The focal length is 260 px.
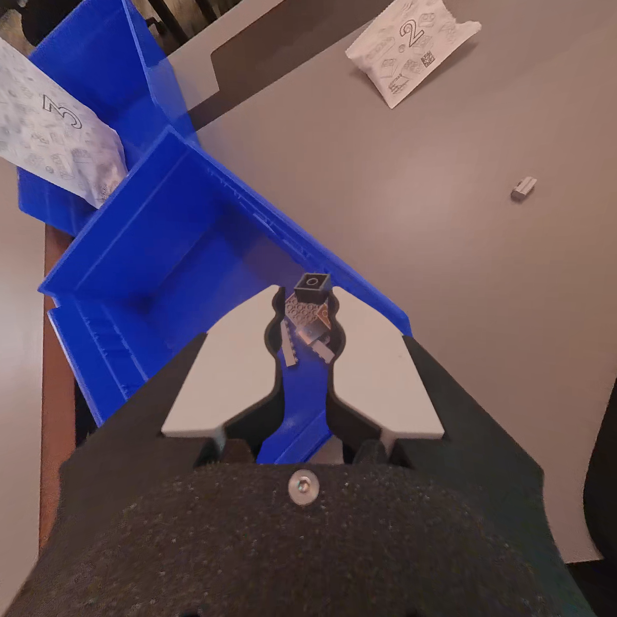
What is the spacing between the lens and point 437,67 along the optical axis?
0.922 feet

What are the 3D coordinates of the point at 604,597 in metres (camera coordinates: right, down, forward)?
(0.191, 0.186, 0.167)

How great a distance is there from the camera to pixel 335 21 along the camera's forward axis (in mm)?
342

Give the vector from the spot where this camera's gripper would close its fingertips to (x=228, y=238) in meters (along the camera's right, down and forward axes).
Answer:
(-0.099, -0.078, 0.180)

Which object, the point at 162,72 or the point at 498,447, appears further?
the point at 162,72

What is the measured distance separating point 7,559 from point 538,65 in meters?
0.71

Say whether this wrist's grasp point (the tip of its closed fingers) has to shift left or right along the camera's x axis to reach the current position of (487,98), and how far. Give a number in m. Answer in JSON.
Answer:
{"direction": "right", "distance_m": 0.180}

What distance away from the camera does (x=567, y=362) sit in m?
0.20

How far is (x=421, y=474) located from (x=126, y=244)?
338 mm

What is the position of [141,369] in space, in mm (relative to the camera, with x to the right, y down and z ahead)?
(-171, 62, 264)

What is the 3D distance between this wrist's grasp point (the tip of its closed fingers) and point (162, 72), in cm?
42.0

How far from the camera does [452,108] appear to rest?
0.27 meters

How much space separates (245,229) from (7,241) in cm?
38.3

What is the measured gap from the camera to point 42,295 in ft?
1.06

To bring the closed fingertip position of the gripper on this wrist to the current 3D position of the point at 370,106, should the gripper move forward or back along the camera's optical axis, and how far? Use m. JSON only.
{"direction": "forward", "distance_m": 0.156}

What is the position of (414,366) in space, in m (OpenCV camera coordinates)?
(0.033, 0.018, 0.081)

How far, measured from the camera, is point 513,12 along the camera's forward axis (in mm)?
266

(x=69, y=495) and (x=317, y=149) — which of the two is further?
(x=317, y=149)

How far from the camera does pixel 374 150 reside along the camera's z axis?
0.941 feet

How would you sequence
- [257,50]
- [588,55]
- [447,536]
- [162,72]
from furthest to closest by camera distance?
[257,50]
[162,72]
[588,55]
[447,536]

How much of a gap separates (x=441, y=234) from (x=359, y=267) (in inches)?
3.24

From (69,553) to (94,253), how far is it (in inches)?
12.20

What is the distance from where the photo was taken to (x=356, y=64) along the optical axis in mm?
305

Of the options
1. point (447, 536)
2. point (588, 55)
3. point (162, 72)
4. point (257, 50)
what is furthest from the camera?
point (257, 50)

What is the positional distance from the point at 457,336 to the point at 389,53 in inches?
12.15

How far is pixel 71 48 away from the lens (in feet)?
1.26

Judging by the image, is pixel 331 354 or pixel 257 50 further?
pixel 257 50
